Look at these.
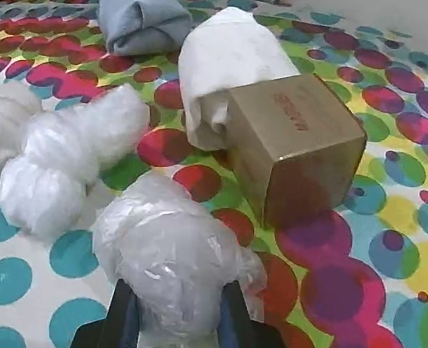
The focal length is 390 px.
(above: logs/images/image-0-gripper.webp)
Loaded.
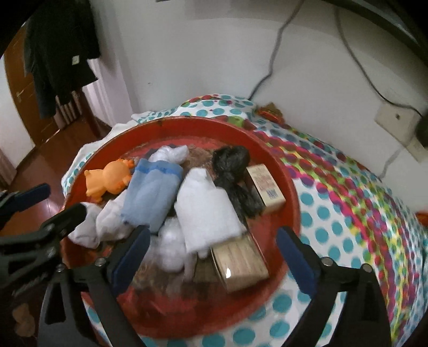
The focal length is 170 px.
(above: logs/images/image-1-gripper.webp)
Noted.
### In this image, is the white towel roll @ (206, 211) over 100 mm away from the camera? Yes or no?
Yes.

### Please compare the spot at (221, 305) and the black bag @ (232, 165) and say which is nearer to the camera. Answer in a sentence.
Of the spot at (221, 305) and the black bag @ (232, 165), the lower depth value goes to the spot at (221, 305).

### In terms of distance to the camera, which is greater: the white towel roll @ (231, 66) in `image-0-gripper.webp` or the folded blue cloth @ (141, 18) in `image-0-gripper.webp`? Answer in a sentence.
Between the white towel roll @ (231, 66) in `image-0-gripper.webp` and the folded blue cloth @ (141, 18) in `image-0-gripper.webp`, the object deeper in the scene is the folded blue cloth.

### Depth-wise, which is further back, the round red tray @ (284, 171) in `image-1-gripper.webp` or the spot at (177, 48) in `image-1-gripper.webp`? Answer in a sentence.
Of the round red tray @ (284, 171) in `image-1-gripper.webp` and the spot at (177, 48) in `image-1-gripper.webp`, the more remote from the camera is the spot at (177, 48) in `image-1-gripper.webp`.

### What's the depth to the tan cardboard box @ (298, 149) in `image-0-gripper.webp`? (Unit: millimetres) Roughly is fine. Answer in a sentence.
The distance from the camera to the tan cardboard box @ (298, 149) in `image-0-gripper.webp` is 138 mm.

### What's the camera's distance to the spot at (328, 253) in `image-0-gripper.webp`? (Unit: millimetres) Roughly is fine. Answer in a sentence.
In camera coordinates, the spot at (328, 253) in `image-0-gripper.webp` has a depth of 158 mm.

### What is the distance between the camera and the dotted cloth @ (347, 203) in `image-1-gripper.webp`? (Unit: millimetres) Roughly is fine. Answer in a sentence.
The camera's distance to the dotted cloth @ (347, 203) in `image-1-gripper.webp` comes out to 214 mm.

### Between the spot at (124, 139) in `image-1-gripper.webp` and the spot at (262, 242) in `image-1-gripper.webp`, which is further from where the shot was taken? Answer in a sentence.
Of the spot at (262, 242) in `image-1-gripper.webp` and the spot at (124, 139) in `image-1-gripper.webp`, the one sitting further away is the spot at (124, 139) in `image-1-gripper.webp`.

